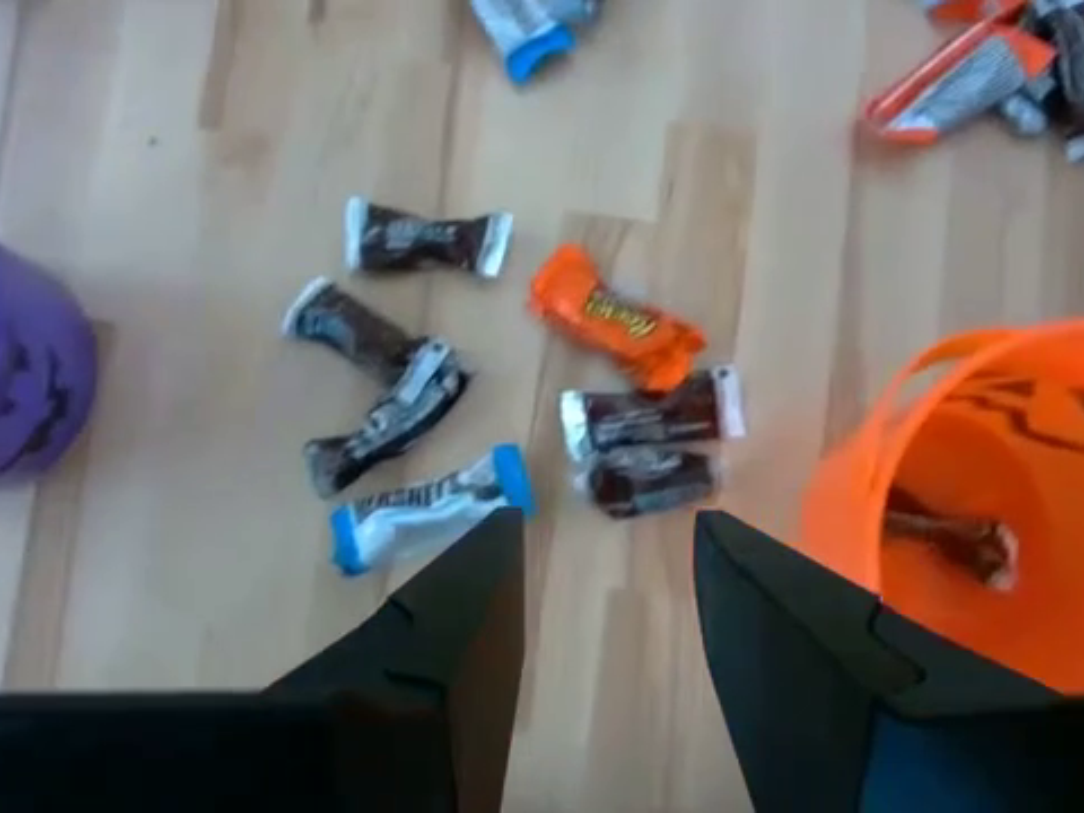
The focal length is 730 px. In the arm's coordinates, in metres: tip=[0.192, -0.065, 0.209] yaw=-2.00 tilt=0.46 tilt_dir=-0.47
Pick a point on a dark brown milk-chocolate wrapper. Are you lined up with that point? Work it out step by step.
Dark brown milk-chocolate wrapper: at (698, 414)
Spot straight below the gripper: (562, 509)
Offset right in the image ≈ 0.060 m
Offset up in the image ≈ 0.042 m
Image right, in the arm's axes = (cos(yaw), sin(yaw)) = (cos(-2.00), sin(-2.00)) = (-0.416, -0.909)
Image up, in the arm's axes = (-sin(yaw), cos(yaw)) = (0.909, -0.416)
Move = offset right × image right + offset up × image up = 0.060 × (-0.416, -0.909) + 0.042 × (0.909, -0.416) = (0.013, -0.072) m
Target = tip + move = (0.192, -0.065) + (0.013, -0.072) = (0.205, -0.137) m
Length of the move = √(0.013² + (-0.072)²) = 0.073 m
Lined up (within 0.02 m)? 0.073 ≥ 0.02, so no
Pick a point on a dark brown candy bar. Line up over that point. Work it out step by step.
Dark brown candy bar: at (396, 240)
Spot straight below the gripper: (562, 509)
Offset right in the image ≈ -0.073 m
Offset up in the image ≈ 0.118 m
Image right, in the arm's axes = (cos(yaw), sin(yaw)) = (cos(-2.00), sin(-2.00)) = (-0.416, -0.909)
Image up, in the arm's axes = (-sin(yaw), cos(yaw)) = (0.909, -0.416)
Move = offset right × image right + offset up × image up = -0.073 × (-0.416, -0.909) + 0.118 × (0.909, -0.416) = (0.138, 0.017) m
Target = tip + move = (0.192, -0.065) + (0.138, 0.017) = (0.330, -0.048) m
Length of the move = √(0.138² + 0.017²) = 0.139 m
Lined up before the move (within 0.02 m)? 0.139 ≥ 0.02, so no
